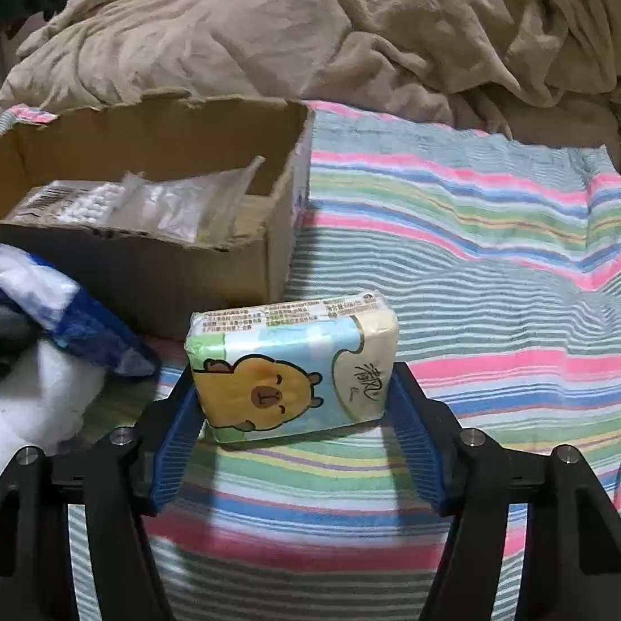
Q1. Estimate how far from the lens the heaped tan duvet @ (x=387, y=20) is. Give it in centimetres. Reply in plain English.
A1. The z-distance from the camera to the heaped tan duvet @ (x=387, y=20) is 27.8 cm.

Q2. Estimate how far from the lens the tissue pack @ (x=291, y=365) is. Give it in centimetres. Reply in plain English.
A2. The z-distance from the camera to the tissue pack @ (x=291, y=365) is 9.9 cm.

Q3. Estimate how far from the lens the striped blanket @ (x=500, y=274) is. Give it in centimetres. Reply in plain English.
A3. The z-distance from the camera to the striped blanket @ (x=500, y=274) is 17.8 cm.

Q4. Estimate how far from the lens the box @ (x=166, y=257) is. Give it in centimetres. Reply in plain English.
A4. The z-distance from the camera to the box @ (x=166, y=257) is 10.6 cm.

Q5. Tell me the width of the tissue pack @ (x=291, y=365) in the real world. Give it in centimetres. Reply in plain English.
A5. The true width of the tissue pack @ (x=291, y=365) is 6.2 cm.

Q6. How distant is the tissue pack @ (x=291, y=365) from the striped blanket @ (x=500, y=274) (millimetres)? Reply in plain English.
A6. A string stretched from the striped blanket @ (x=500, y=274) to the tissue pack @ (x=291, y=365) would measure 145 mm.

